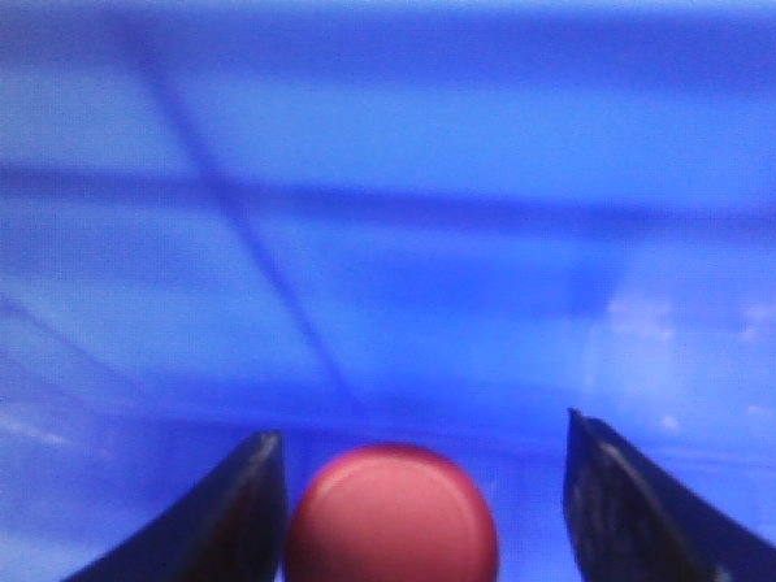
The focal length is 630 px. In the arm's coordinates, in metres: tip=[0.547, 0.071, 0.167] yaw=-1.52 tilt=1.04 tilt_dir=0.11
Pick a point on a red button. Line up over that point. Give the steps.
Red button: pixel (391, 535)
Going straight down, the gripper lands at: (427, 480)
Gap right in the image ≈ -0.007 m
Gap up in the image ≈ -0.010 m
Image right, in the arm's axes = (cos(yaw), sin(yaw)) = (cos(-1.52), sin(-1.52)) = (0.051, -0.999)
Image up, in the arm's axes = (-sin(yaw), cos(yaw)) = (0.999, 0.051)
Move = gap right · image right + gap up · image up = -0.007 · (0.051, -0.999) + (-0.010) · (0.999, 0.051) = (-0.010, 0.006) m
Target = tip + move = (0.547, 0.071) + (-0.010, 0.006) = (0.537, 0.077) m
Length of the move = √((-0.010)² + 0.006²) = 0.012 m
Already lined up (within 0.02 m)? 0.012 < 0.02, so yes
